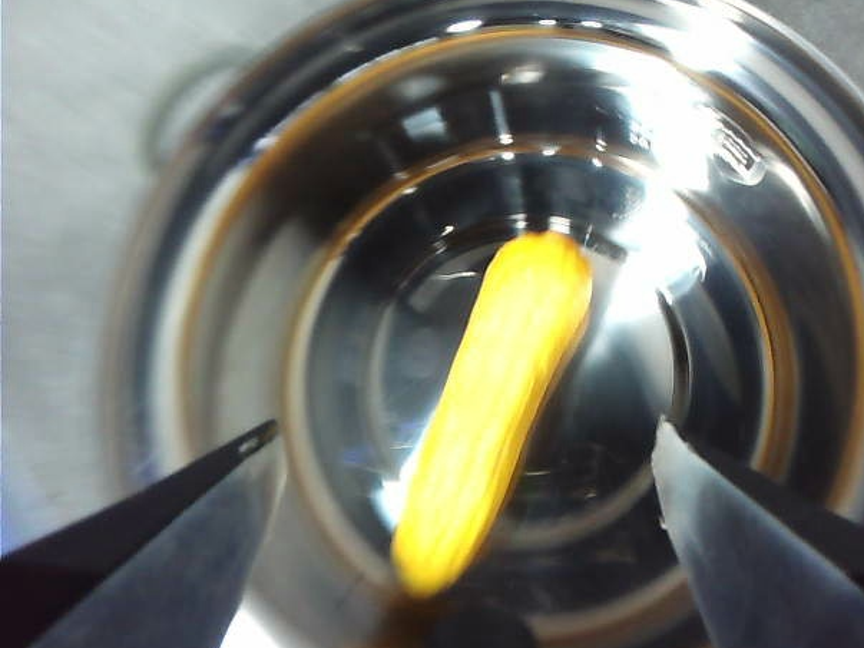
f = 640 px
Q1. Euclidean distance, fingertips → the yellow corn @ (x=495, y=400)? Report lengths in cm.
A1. I'd put it at 8.4cm.

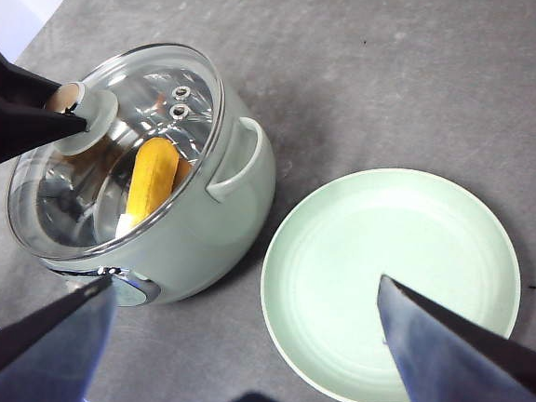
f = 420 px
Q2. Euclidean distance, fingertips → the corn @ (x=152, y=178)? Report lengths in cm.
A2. I'd put it at 30.5cm.

